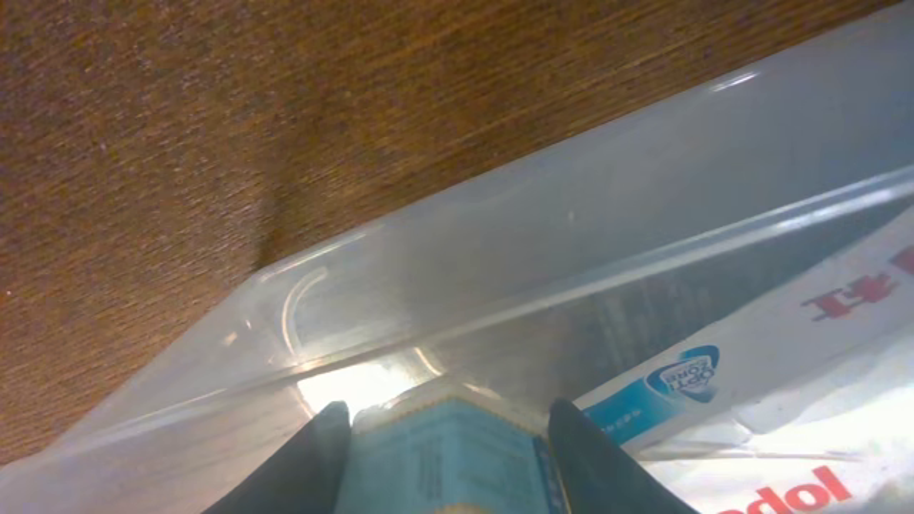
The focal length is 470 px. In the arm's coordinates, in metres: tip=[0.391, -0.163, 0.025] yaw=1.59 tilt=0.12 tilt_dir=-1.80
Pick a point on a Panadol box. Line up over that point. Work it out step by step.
Panadol box: pixel (773, 427)
Going straight down, the gripper lands at: (469, 331)
Offset right in the picture ≈ 0.060 m
Offset up in the picture ≈ 0.007 m, ignoring height (the point only appears below the landing spot because of the viewpoint)
Picture right, in the arm's axes = (cos(yaw), sin(yaw)) = (cos(1.59), sin(1.59)) = (-0.019, 1.000)
Picture up, in the arm's axes = (-sin(yaw), cos(yaw)) = (-1.000, -0.019)
Move = offset right * picture right + offset up * picture up = 0.060 * (-0.019, 1.000) + 0.007 * (-1.000, -0.019) = (-0.008, 0.060) m
Target = tip + move = (0.391, -0.163) + (-0.008, 0.060) = (0.383, -0.103) m
Distance to move = sqrt((-0.008)^2 + 0.060^2) = 0.061 m
Lined up before the move (within 0.02 m)? 0.061 >= 0.02, so no
